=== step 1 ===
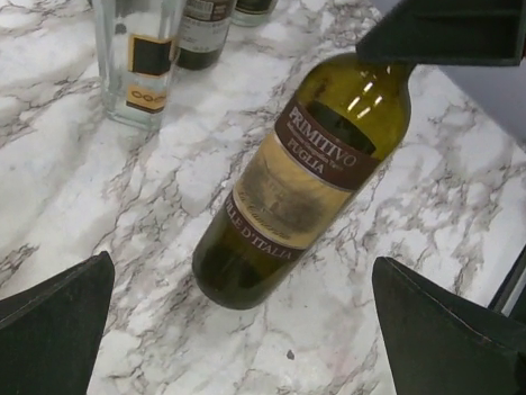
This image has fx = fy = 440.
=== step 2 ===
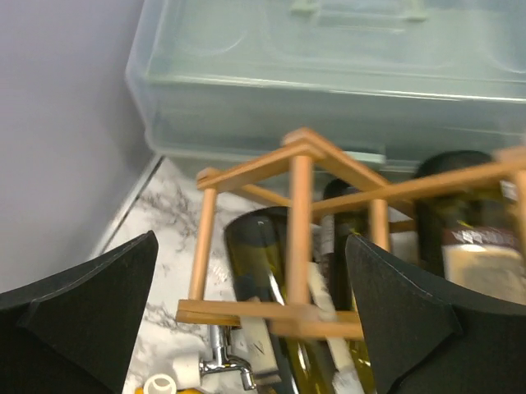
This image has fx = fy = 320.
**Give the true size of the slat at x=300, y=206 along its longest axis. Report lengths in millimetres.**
approx. 97 millimetres

